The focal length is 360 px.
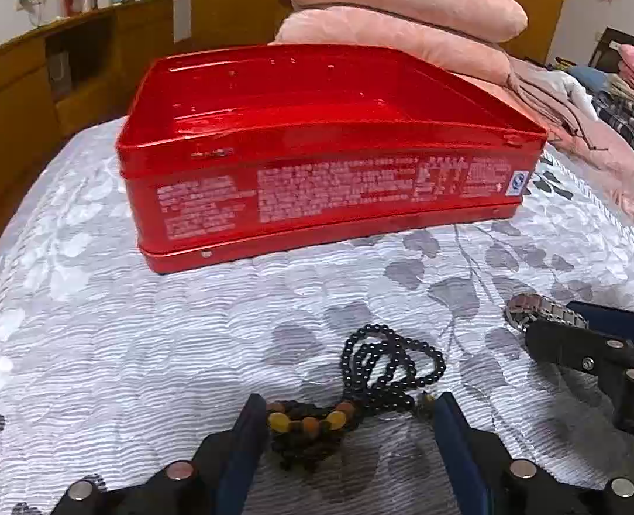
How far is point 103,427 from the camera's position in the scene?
10.7 centimetres

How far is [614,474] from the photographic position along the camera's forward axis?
9.4 cm

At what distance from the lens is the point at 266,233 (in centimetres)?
17.1

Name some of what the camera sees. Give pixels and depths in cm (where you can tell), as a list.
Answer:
- grey-and-white leaf-patterned bedspread [292, 306]: 15.7 cm
- brown bead bracelet [310, 426]
- open red tin [316, 143]: 14.7 cm
- black bead necklace [398, 365]
- long wooden sideboard [0, 84]

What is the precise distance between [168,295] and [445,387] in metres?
0.129

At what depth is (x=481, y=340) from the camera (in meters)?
0.148

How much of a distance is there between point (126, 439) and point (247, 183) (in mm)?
113

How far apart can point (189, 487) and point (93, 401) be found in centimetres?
8.0

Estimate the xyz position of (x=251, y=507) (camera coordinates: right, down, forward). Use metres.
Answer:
(-0.023, 0.078, 0.093)

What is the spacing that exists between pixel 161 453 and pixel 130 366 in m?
0.040

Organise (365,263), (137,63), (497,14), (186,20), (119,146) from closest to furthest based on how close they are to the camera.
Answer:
(119,146) < (365,263) < (497,14) < (137,63) < (186,20)

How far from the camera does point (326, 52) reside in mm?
323

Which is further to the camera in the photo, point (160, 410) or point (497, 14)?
point (497, 14)

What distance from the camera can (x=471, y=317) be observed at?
15.8 centimetres

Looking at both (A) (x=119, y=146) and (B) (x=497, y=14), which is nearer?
(A) (x=119, y=146)

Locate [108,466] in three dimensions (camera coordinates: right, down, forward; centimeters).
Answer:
(-7.7, 7.0, 9.6)

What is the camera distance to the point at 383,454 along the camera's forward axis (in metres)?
0.109

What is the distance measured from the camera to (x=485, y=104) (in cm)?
24.1
